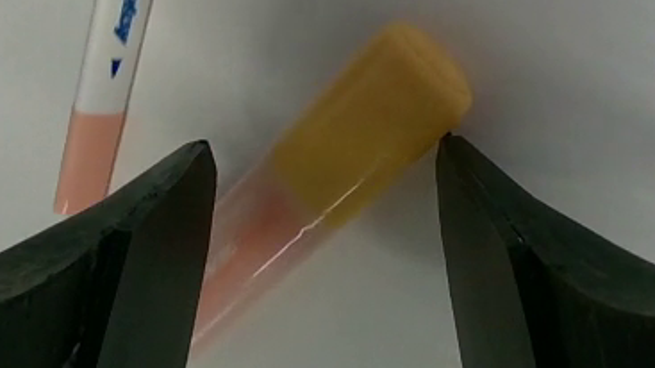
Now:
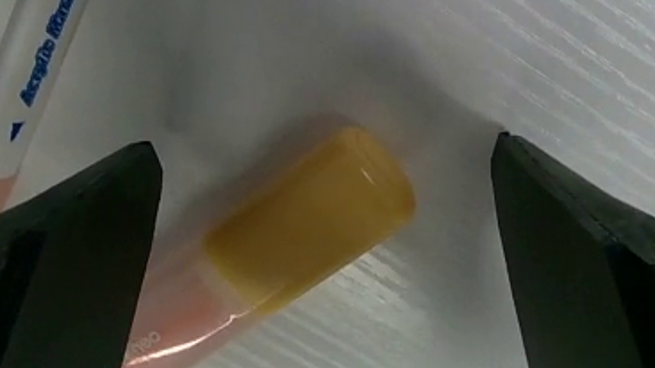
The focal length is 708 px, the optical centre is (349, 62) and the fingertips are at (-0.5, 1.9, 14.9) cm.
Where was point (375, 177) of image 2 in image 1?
[425, 70]
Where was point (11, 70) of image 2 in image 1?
[104, 10]
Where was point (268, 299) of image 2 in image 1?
[335, 207]
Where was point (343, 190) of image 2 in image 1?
[395, 86]
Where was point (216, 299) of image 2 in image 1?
[288, 212]
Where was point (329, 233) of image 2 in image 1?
[387, 130]
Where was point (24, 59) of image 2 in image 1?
[113, 1]
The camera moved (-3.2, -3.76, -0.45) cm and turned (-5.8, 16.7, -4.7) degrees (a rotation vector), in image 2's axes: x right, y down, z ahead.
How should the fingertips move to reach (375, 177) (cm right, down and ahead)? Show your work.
Match in image 1: (425, 70)
Lens distortion: small
Without the rotation = (425, 70) rotated by (5.8, -16.7, 4.7) degrees = (219, -5)
Shift in y = -5 - 177 = -182 px
Pixels from centre = -5 - 62 = -67 px
Depth = (focal length · move down - pixels from centre · move ahead) / shift = (708 · (-3.76) - (-67) · (-0.45)) / (-182) = (-2662.08 - 30.15) / (-182) = -2692.23 / (-182) = 14.8 cm
Right of the camera = (x - centre x) · depth / focal length = (375 - 349) · 14.8 / 708 = 0.5 cm
Down from the camera = (y - centre y) · depth / focal length = (177 - 62) · 14.8 / 708 = 2.4 cm
Offset = (right, down, depth) - fingertips = (0.5, 2.4, 14.8) - (-0.5, 1.9, 14.9) = (1.0, 0.5, -0.1) cm
Would closing now pinch that exact spot? yes
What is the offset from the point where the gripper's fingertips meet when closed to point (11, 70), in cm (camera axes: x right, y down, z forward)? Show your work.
Match in image 1: (104, 10)
Lens distortion: small
Without the rotation = (104, 10) rotated by (5.8, -16.7, 4.7) degrees = (-158, -111)
Shift in y = -111 - 70 = -181 px
Pixels from centre = -111 - 62 = -173 px
Depth = (focal length · move down - pixels from centre · move ahead) / shift = (708 · (-3.76) - (-173) · (-0.45)) / (-181) = (-2662.08 - 77.85) / (-181) = -2739.93 / (-181) = 15.1 cm
Right of the camera = (x - centre x) · depth / focal length = (11 - 349) · 15.1 / 708 = -7.2 cm
Down from the camera = (y - centre y) · depth / focal length = (70 - 62) · 15.1 / 708 = 0.2 cm
Offset = (right, down, depth) - fingertips = (-7.2, 0.2, 15.1) - (-0.5, 1.9, 14.9) = (-6.7, -1.7, 0.2) cm
Would closing now pinch that exact spot? no
